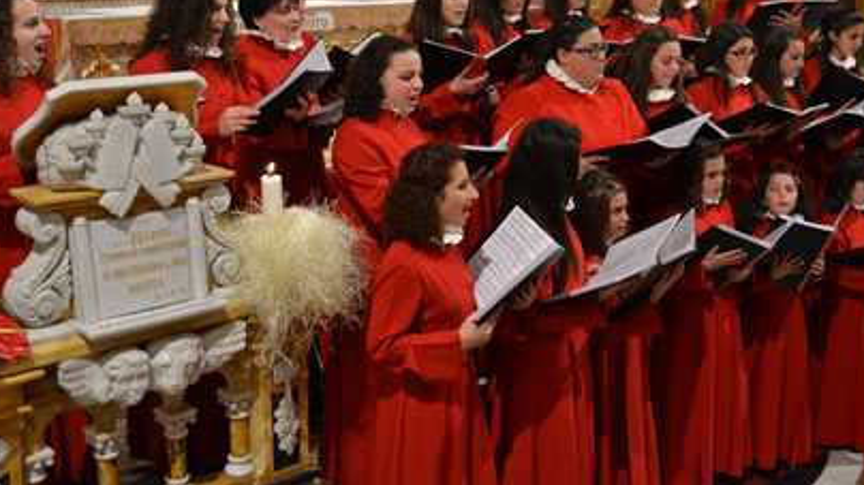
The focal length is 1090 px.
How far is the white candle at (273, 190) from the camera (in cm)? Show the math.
Edges: (271, 162), (273, 211)
Real size ~ 14.3 cm
Size in the image = sqrt((273 - 271)**2 + (211 - 162)**2) = 49 px
Distance = focal length * real size / size in the image = 1090 * 14.3 / 49 = 318.1 cm
